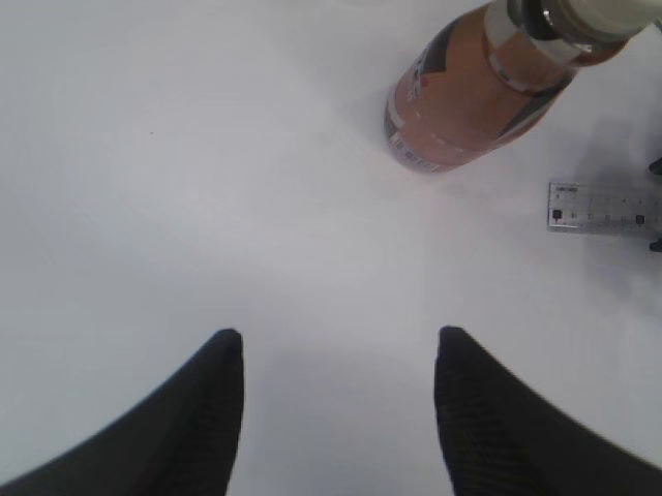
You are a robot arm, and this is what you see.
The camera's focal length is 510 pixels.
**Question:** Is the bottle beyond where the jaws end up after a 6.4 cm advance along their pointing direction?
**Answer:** yep

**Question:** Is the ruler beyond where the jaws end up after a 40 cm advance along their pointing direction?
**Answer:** nope

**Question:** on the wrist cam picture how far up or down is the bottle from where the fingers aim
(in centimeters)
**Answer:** up by 6.0 cm

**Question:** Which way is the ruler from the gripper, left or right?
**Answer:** right

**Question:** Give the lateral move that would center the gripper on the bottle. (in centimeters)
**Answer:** right by 5.3 cm

